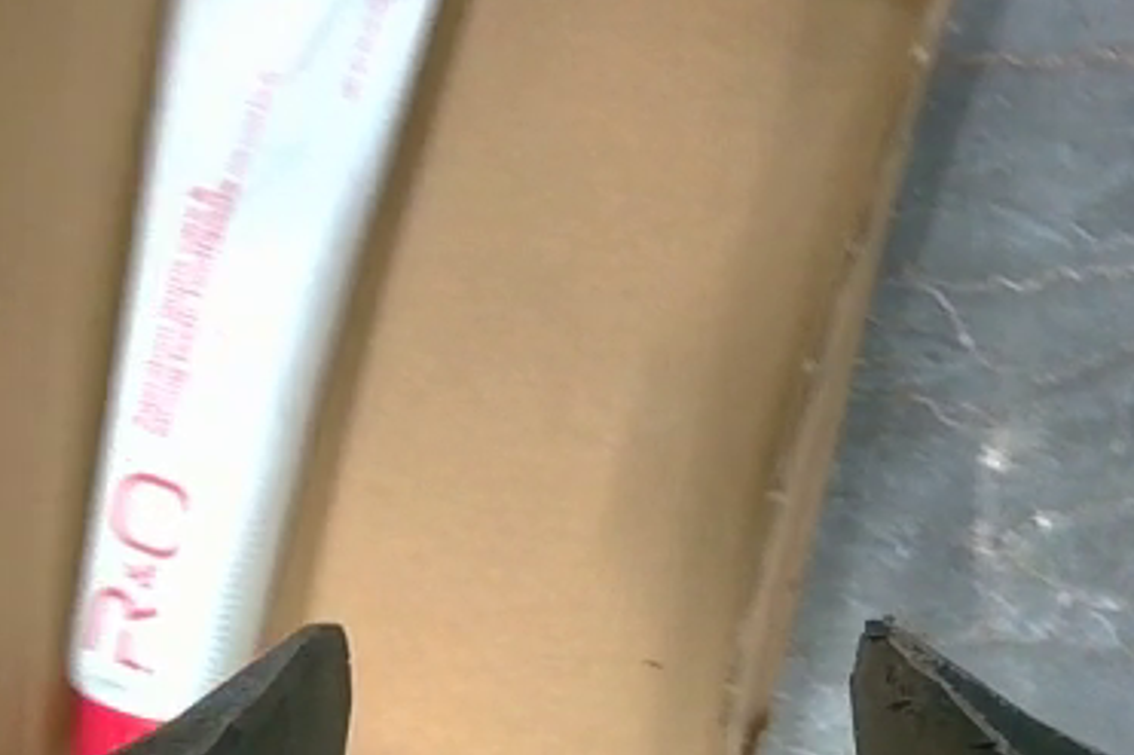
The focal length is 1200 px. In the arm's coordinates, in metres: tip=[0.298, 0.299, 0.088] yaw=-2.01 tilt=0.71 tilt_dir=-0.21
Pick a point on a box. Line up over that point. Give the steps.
Box: at (554, 518)
Where the gripper would land: (674, 534)
Error right in the image ≈ -0.022 m
Error up in the image ≈ 0.003 m
Image right, in the arm's axes = (cos(yaw), sin(yaw)) = (cos(-2.01), sin(-2.01)) = (-0.425, -0.905)
Image up, in the arm's axes = (-sin(yaw), cos(yaw)) = (0.905, -0.425)
Move = error right * image right + error up * image up = -0.022 * (-0.425, -0.905) + 0.003 * (0.905, -0.425) = (0.012, 0.019) m
Goal = tip + move = (0.298, 0.299) + (0.012, 0.019) = (0.310, 0.318) m
Length of the move = sqrt(0.012^2 + 0.019^2) = 0.022 m
Lined up before moving (within 0.02 m)? 0.022 >= 0.02, so no
